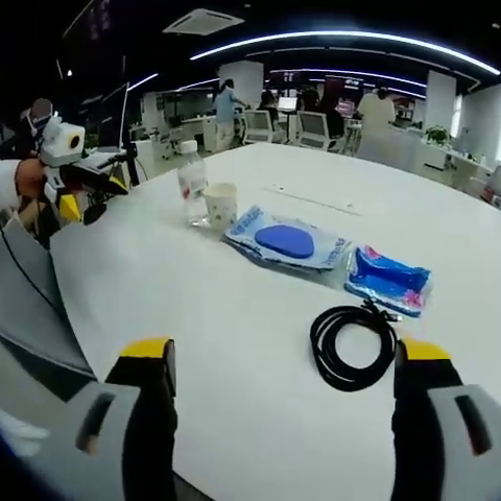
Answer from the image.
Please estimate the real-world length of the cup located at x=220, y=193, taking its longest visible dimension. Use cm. 9.7cm
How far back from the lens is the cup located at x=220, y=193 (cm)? 40.2cm
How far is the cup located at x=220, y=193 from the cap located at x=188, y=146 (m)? 0.113m
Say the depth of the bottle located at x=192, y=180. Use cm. 38.6cm
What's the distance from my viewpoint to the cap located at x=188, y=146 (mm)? 359mm
